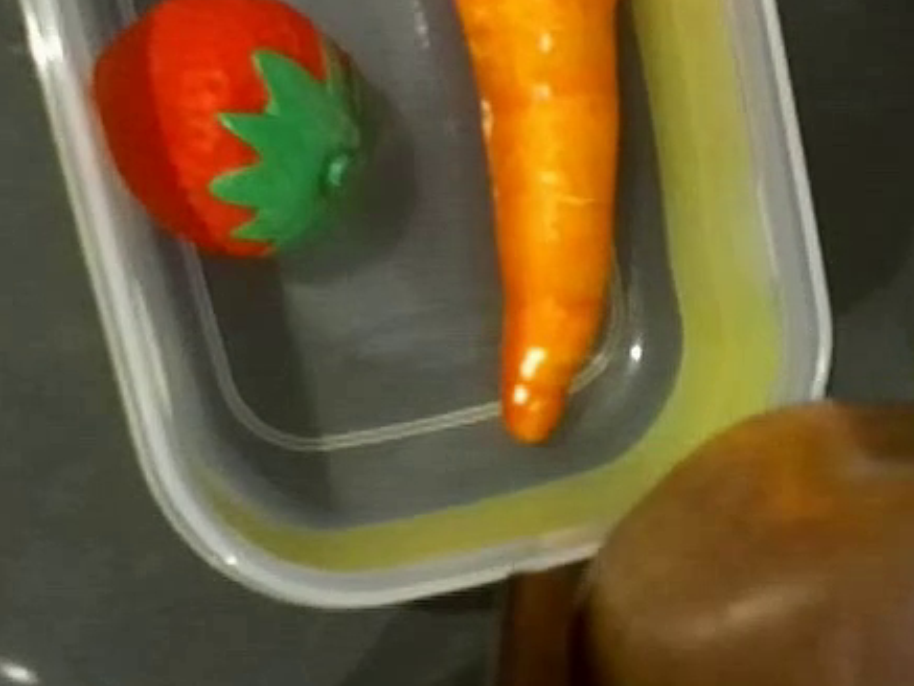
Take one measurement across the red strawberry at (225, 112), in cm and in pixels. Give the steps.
True size ~ 4.2 cm
Edge pixels: (136, 23), (327, 214)
Size in pixels = sqrt((327 - 136)**2 + (214 - 23)**2) = 270 px
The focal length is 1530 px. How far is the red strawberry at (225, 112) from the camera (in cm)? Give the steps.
Depth = focal length * true size / size in pixels = 1530 * 4.2 / 270 = 23.8 cm
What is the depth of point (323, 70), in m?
0.253
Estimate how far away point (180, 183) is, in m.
0.249
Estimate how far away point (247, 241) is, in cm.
26.2
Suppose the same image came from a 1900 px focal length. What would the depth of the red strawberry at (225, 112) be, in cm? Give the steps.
Depth = focal length * true size / size in pixels = 1900 * 4.2 / 270 = 29.6 cm
